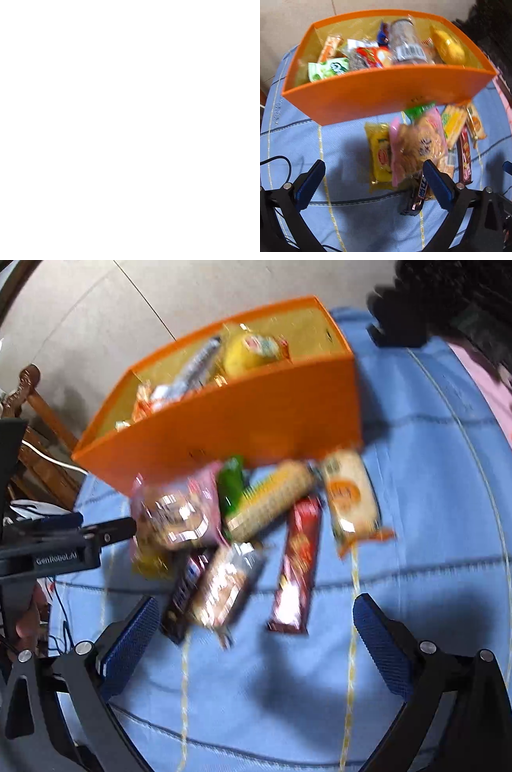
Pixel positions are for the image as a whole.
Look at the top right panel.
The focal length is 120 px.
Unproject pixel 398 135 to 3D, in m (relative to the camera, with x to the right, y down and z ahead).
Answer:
(0.014, 0.011, 0.132)

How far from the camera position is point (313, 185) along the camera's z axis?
0.073 m

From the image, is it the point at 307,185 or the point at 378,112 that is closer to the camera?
the point at 307,185

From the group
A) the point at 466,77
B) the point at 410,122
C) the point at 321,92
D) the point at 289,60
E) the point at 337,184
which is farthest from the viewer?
the point at 289,60

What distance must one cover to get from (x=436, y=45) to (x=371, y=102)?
5.93 inches

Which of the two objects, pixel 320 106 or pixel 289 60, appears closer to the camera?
pixel 320 106

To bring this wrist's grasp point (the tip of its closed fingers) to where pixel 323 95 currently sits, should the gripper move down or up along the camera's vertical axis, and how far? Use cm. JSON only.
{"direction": "up", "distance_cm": 7.2}

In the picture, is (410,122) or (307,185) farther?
(410,122)

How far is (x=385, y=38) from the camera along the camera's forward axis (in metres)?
0.181

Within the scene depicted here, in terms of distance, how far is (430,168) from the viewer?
0.316 feet

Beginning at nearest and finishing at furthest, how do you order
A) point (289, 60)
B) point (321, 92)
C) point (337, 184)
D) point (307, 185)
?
point (307, 185) < point (321, 92) < point (337, 184) < point (289, 60)

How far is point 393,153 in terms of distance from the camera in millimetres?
130

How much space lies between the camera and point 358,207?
0.160m

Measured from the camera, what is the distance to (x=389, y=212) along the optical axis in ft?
0.529

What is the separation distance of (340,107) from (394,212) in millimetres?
188

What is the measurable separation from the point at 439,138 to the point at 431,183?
7.5 cm

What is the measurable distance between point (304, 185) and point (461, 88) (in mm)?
238

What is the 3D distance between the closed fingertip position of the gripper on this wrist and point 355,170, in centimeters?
7.2

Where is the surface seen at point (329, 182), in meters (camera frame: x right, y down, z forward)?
(-0.095, 0.097, 0.171)

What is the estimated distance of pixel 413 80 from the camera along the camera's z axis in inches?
5.03

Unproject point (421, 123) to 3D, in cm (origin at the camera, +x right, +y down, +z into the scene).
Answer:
(4.7, -0.3, 15.1)

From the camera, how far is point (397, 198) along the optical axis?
170mm

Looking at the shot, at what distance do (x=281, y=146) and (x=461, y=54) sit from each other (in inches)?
14.79

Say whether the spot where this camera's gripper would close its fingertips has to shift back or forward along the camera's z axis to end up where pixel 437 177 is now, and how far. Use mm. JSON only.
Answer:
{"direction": "back", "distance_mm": 48}

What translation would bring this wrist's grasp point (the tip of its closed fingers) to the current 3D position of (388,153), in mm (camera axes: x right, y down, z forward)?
(17, -1, 25)

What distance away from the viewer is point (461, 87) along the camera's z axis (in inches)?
6.39

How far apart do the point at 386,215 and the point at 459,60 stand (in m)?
0.272
